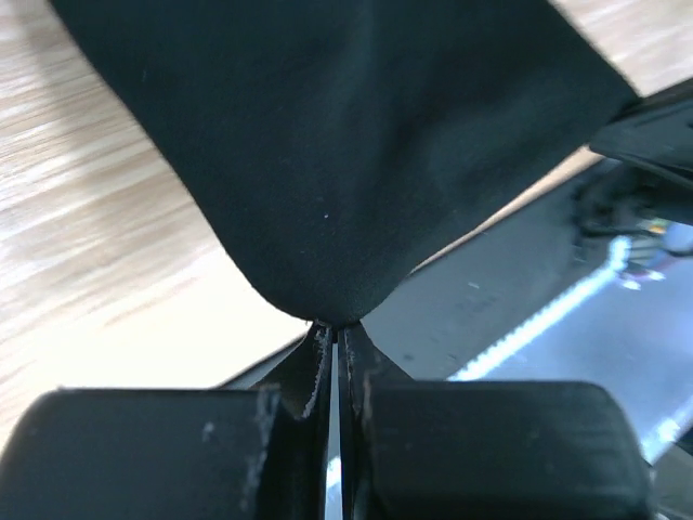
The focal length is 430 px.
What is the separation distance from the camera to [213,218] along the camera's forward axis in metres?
0.176

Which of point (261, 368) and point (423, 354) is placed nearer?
point (261, 368)

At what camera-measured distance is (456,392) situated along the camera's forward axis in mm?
34

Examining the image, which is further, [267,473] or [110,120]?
[110,120]

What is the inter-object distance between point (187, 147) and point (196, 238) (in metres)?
0.046

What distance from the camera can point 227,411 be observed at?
0.032 m

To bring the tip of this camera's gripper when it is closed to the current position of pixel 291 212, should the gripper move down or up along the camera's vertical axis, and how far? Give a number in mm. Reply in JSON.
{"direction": "up", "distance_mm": 38}

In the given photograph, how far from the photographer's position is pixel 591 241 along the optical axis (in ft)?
1.209

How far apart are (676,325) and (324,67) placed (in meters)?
0.579

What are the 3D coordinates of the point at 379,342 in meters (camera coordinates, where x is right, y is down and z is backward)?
(0.022, 0.054, -0.288)

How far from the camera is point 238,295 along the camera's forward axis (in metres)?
0.226

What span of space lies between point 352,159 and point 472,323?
0.195 metres

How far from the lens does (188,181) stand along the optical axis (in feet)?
0.587

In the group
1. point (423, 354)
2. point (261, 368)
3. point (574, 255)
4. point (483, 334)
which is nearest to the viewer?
point (261, 368)

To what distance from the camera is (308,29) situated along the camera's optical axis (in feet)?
0.591

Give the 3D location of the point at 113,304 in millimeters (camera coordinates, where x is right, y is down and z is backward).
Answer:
(-109, 20, -196)

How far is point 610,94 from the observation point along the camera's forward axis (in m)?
0.174

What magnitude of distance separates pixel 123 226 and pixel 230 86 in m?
0.077

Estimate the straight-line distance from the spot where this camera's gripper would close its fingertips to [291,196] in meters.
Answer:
0.056

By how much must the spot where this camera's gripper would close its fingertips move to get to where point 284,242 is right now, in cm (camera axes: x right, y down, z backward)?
(-2.1, -2.6, -1.5)

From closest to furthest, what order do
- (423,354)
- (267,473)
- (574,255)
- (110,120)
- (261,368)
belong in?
(267,473)
(110,120)
(261,368)
(423,354)
(574,255)

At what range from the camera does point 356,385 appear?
0.264 feet

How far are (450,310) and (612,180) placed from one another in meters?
0.175

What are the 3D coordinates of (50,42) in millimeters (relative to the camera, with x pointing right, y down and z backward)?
(-108, -80, -152)

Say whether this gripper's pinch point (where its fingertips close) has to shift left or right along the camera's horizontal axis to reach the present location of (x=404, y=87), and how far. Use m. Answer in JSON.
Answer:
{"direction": "right", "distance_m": 0.030}

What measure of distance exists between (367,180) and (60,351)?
15.9cm

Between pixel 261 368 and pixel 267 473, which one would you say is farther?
pixel 261 368
